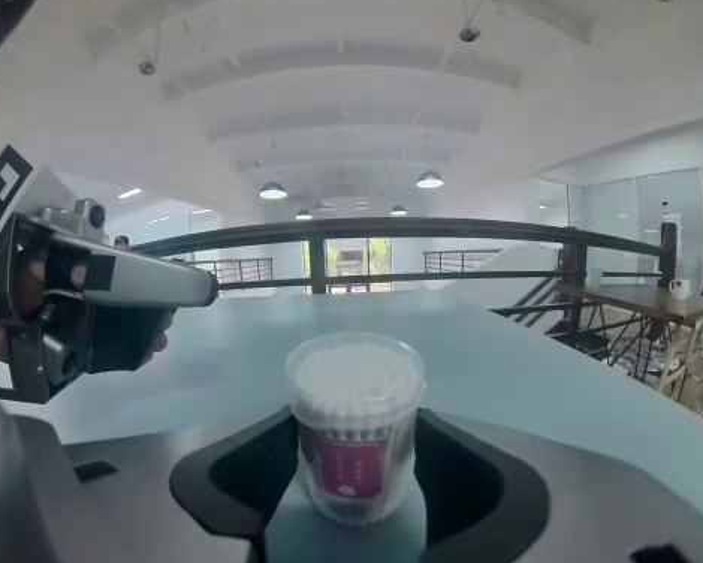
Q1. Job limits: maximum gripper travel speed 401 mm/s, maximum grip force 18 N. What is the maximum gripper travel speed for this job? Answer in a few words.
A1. 401 mm/s

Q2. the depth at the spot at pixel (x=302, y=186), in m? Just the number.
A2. 6.05

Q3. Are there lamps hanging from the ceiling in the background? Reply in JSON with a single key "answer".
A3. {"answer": "yes"}

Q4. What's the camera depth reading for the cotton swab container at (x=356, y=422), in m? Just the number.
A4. 0.06

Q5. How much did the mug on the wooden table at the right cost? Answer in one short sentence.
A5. The photo can't tell me what the mug cost.

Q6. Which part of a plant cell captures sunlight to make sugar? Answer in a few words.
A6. The chloroplast

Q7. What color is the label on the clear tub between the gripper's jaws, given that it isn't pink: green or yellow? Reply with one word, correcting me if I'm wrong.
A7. Pink

